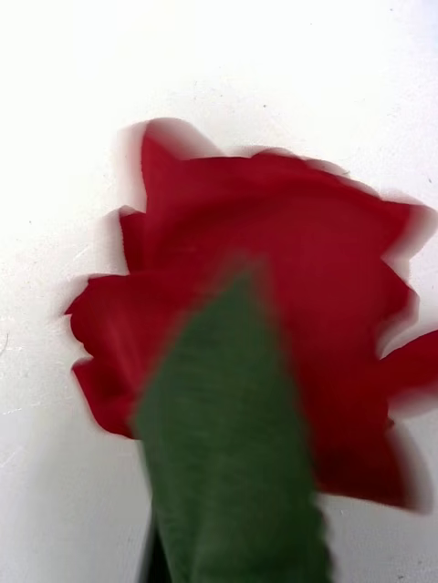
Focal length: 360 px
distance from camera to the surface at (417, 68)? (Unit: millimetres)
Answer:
151 mm
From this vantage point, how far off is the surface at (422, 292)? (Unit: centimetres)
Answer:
12.3 cm
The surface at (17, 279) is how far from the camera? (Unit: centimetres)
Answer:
12.5 cm
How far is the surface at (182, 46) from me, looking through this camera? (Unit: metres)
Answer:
0.154 m
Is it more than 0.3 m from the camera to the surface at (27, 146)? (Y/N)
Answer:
N
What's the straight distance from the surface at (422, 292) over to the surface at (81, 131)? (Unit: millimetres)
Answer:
142 mm
